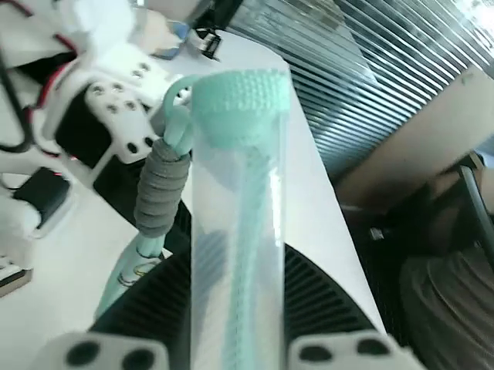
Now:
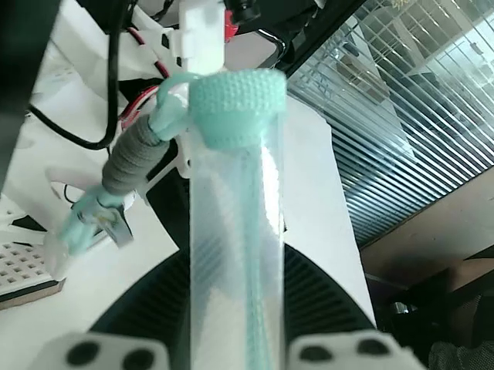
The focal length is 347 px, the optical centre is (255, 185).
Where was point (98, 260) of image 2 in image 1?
[63, 244]
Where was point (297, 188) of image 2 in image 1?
hidden
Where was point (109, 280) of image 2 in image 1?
[79, 261]
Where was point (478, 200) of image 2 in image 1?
[442, 116]
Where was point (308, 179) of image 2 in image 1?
hidden
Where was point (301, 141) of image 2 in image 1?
hidden
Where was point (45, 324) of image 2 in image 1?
[21, 318]
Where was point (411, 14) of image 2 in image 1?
out of view
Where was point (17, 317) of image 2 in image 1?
out of view
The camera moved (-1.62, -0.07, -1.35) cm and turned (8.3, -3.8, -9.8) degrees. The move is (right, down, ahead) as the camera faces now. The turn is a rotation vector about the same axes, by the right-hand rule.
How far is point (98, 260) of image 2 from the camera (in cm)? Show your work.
In image 1: (63, 244)
Lens distortion: small
Without the rotation = (63, 244) rotated by (-8.3, 3.8, 9.8) degrees = (76, 262)
Disparity in x = 76 - 98 = -22 px
Pixels from centre = 76 - 255 = -179 px
Depth = (focal length * move right - pixels from centre * move ahead) / disparity = (347 * (-1.62) - (-179) * (-1.35)) / (-22) = (-562.14 - 241.65) / (-22) = -803.79 / (-22) = 36.5 cm
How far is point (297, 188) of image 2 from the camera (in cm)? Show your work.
In image 1: hidden, so can't triangulate
Depth ~ 63.4 cm
